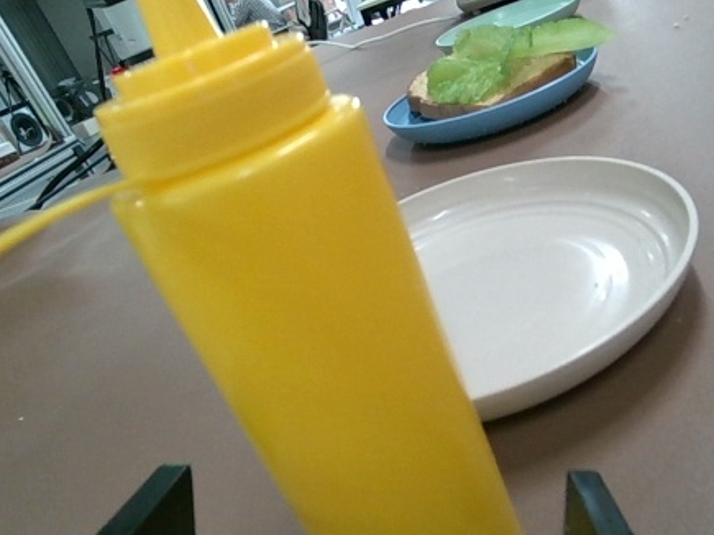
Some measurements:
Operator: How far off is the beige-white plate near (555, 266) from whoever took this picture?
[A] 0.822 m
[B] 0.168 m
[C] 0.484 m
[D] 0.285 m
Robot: D
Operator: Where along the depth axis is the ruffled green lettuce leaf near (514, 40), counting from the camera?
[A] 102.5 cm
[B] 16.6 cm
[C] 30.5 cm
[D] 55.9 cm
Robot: D
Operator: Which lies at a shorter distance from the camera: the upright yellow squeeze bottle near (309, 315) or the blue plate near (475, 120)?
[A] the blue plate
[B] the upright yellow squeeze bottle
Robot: B
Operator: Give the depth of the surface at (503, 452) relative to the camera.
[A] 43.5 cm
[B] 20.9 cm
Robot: B
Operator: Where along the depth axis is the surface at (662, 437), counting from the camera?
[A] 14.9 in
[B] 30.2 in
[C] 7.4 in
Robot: C
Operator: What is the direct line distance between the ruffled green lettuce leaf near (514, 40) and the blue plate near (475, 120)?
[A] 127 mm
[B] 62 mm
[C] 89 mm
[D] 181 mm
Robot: A
